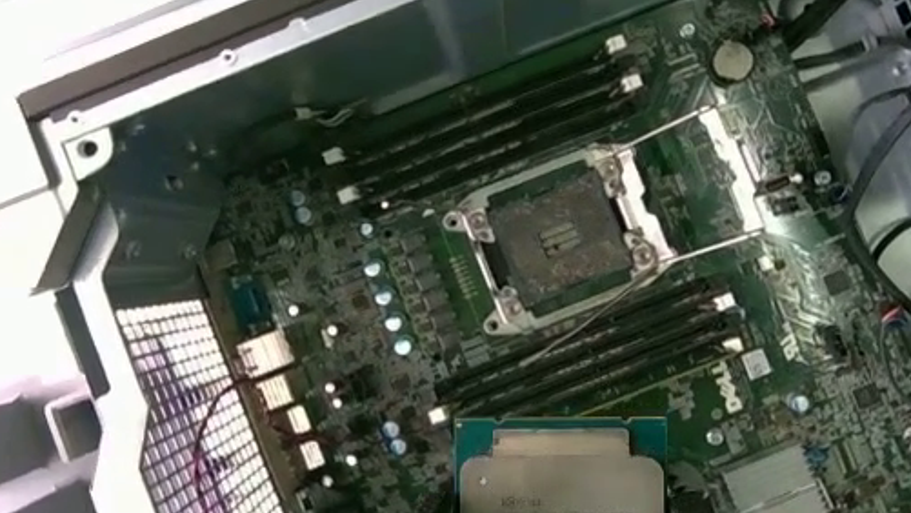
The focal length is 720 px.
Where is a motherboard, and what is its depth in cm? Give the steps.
Position in the image: (588, 230)
Edge pixels: (279, 441), (852, 263)
Apparent size = √((852 - 279)² + (441 - 263)²) = 600 px
True size ≈ 29.6 cm
Depth = focal length × true size / apparent size = 720 × 29.6 / 600 = 35.5 cm
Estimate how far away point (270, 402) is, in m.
0.333
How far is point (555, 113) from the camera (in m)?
0.362
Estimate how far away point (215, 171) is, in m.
0.324
